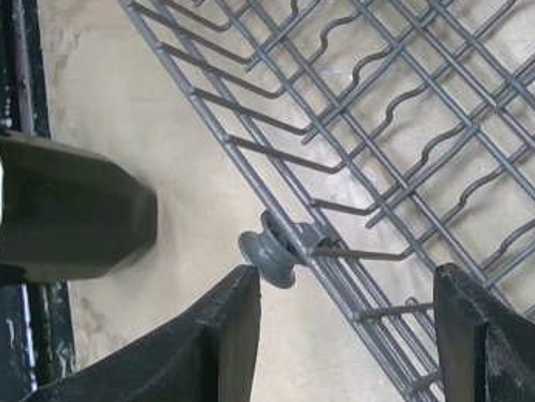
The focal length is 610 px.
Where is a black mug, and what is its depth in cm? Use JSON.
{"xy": [5, 206], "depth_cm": 28.1}
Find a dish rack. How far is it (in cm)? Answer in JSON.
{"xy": [528, 59], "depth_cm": 28.5}
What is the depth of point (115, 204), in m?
0.344
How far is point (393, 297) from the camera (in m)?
0.305
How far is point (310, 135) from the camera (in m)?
0.333
